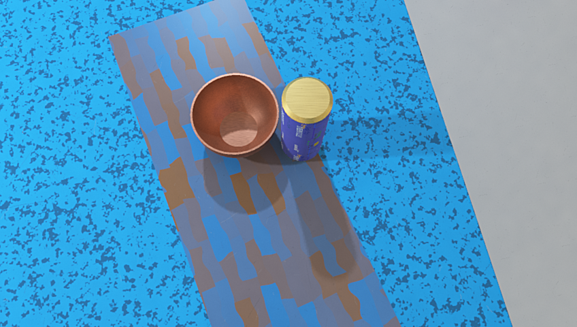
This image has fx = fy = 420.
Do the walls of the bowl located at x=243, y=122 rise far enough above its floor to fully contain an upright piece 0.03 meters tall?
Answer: Yes.
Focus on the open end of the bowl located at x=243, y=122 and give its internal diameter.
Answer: ~0.10 meters.
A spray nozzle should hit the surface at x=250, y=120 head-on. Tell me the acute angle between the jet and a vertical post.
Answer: ~1°.
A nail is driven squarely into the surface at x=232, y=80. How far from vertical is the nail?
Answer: ~83°.
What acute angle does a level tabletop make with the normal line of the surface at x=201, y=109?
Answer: ~20°.
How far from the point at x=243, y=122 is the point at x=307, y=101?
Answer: ~0.15 meters.
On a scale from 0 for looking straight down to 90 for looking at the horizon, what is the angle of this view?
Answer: ~17°.
